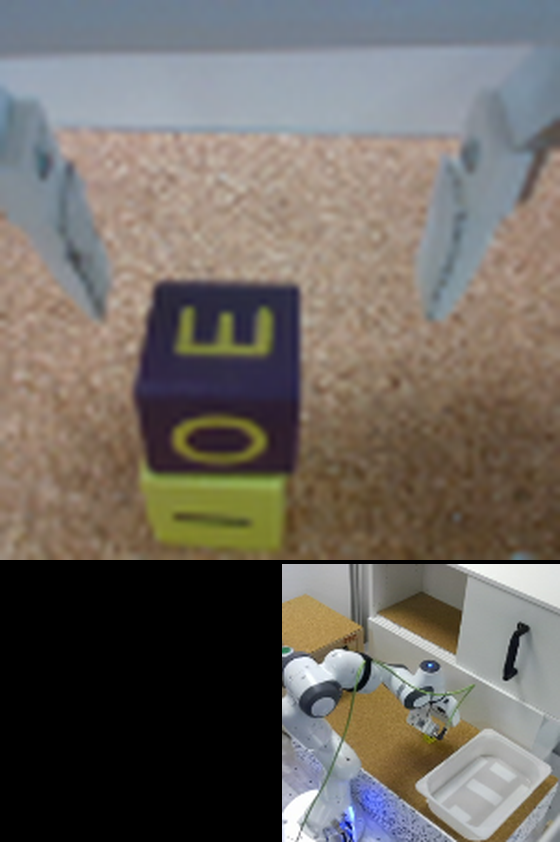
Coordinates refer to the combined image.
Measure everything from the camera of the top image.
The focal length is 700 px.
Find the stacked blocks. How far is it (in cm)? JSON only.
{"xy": [223, 416], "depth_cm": 15.1}
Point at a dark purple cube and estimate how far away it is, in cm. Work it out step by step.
Pixel: (223, 370)
Opposite edges: (216, 282), (216, 469)
Size in the image = 469 - 282 = 187 px
Physical size: about 4.3 cm
Depth = focal length * physical size / size in the image = 700 * 4.3 / 187 = 16.1 cm
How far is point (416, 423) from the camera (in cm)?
22.3
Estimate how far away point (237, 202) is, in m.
0.298
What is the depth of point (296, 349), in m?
0.154
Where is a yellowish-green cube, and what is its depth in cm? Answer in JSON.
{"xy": [223, 509], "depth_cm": 17.7}
